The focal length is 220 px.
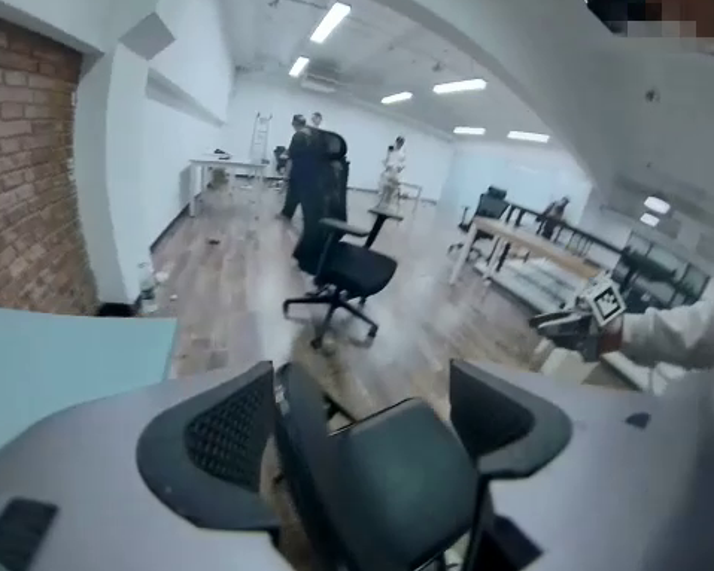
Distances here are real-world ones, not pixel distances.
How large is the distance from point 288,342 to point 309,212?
769mm

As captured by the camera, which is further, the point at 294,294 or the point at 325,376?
the point at 294,294

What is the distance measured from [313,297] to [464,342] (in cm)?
116.6

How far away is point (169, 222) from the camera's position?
2148 millimetres

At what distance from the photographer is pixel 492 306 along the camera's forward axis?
2163mm

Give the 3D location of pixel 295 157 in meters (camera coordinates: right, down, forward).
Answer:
(-0.334, -0.680, 1.064)

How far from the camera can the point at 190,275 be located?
5.285ft

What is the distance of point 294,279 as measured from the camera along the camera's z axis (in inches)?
75.32

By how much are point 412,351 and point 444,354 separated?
0.24 m

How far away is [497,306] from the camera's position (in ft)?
7.17

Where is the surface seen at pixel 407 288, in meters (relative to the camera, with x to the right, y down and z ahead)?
(0.495, 0.034, 2.183)

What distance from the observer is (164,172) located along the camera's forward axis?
1.80m

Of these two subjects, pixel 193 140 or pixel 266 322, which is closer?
pixel 266 322

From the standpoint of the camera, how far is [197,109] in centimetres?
225.9

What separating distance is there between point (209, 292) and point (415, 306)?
164.1 cm

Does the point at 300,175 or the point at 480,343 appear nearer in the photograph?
the point at 300,175

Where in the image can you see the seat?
[400,498]

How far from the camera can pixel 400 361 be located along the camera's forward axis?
4.494 feet
